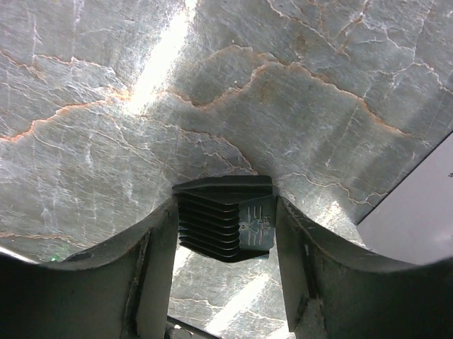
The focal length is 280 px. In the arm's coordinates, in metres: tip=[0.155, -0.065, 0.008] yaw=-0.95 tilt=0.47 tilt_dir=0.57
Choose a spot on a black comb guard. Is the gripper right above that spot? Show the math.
Black comb guard: at (227, 212)
Where the gripper would land: (227, 205)
Gap right in the picture: about 0.000 m
Gap up in the picture: about 0.003 m
Picture right, in the arm's axes = (cos(yaw), sin(yaw)) = (cos(-0.95), sin(-0.95)) = (0.582, -0.813)
Picture up, in the arm's axes = (-sin(yaw), cos(yaw)) = (0.813, 0.582)
Move = gap right * picture right + gap up * picture up = 0.000 * (0.582, -0.813) + 0.003 * (0.813, 0.582) = (0.002, 0.002) m
Goal = tip + move = (0.155, -0.065) + (0.002, 0.002) = (0.157, -0.063) m
Distance to move = sqrt(0.002^2 + 0.002^2) = 0.003 m
Lined up (within 0.02 m)? 0.003 < 0.02, so yes
